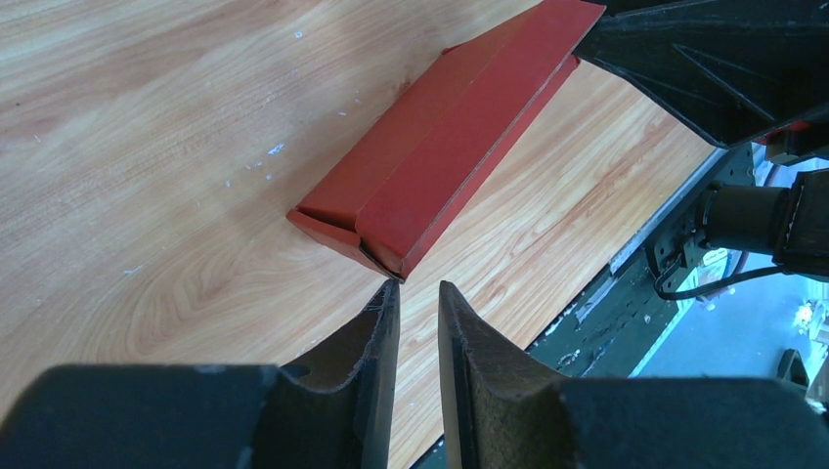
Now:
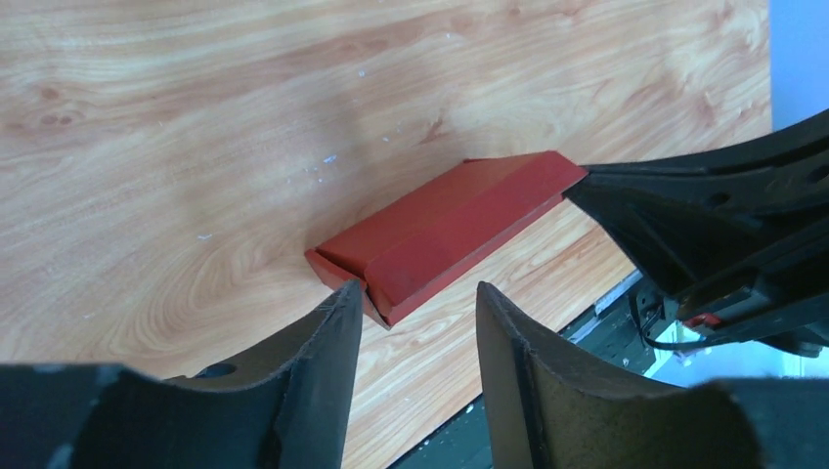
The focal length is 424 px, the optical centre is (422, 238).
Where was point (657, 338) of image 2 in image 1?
[678, 288]
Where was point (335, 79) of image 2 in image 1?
[265, 47]
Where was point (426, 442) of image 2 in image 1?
[441, 442]
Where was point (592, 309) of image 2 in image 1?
[607, 268]
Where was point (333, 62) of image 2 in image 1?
[259, 24]
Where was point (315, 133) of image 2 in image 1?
[250, 119]
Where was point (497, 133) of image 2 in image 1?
hidden
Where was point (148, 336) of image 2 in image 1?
hidden
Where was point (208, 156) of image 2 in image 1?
[115, 171]
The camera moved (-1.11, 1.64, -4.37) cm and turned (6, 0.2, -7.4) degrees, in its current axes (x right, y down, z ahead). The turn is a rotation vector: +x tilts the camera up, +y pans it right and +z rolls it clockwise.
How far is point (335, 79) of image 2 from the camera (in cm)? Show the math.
Same point in image 1: (265, 47)
Lens distortion: small
Without the rotation = (265, 47) rotated by (-6, -0.2, 7.4) degrees = (292, 80)
Shift in x = 292 - 335 = -43 px
Pixels from centre = 292 - 422 = -130 px
Depth = (focal length * move right - pixels from centre * move ahead) / shift = (424 * (-1.11) - (-130) * (-4.37)) / (-43) = (-470.64 - 568.1) / (-43) = -1038.74 / (-43) = 24.2 cm
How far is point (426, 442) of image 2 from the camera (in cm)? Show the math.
Same point in image 1: (441, 442)
Lens distortion: small
Without the rotation = (441, 442) rotated by (-6, -0.2, 7.4) degrees = (410, 500)
Shift in y = 500 - 442 = 58 px
Pixels from centre = 500 - 238 = 262 px
Depth = (focal length * move down - pixels from centre * move ahead) / shift = (424 * 1.64 - 262 * (-4.37)) / 58 = (695.36 - (-1144.94)) / 58 = 1840.3 / 58 = 31.7 cm
